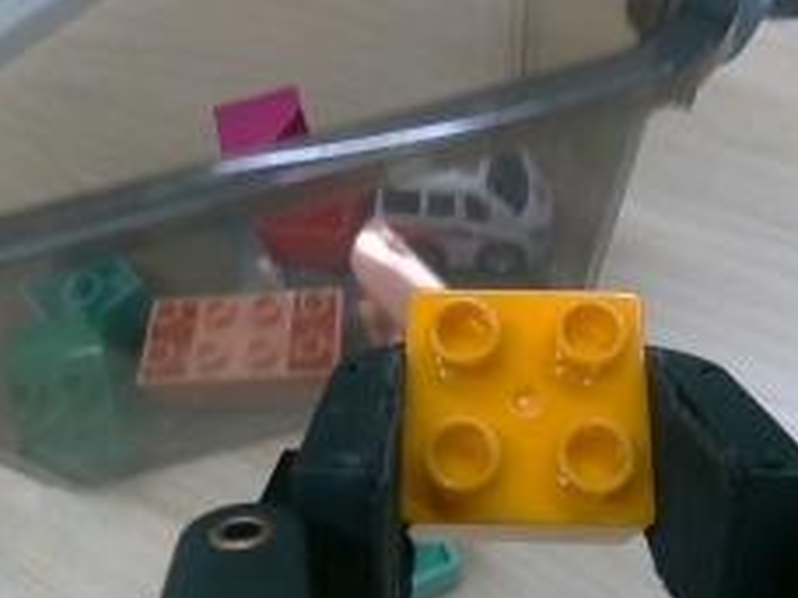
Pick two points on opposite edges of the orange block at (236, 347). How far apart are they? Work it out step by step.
Actual span ≈ 4.9 cm
Opposite edges: (145, 347), (337, 347)
Span in the image = 337 - 145 = 192 px
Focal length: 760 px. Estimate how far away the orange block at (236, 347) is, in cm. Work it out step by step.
Distance = focal length × actual span / span in the image = 760 × 4.9 / 192 = 19.4 cm
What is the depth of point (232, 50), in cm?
35.1
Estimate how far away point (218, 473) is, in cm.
24.7
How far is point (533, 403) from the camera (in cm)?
9.7
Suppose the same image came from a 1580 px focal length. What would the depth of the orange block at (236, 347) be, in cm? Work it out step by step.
Distance = focal length × actual span / span in the image = 1580 × 4.9 / 192 = 40.3 cm
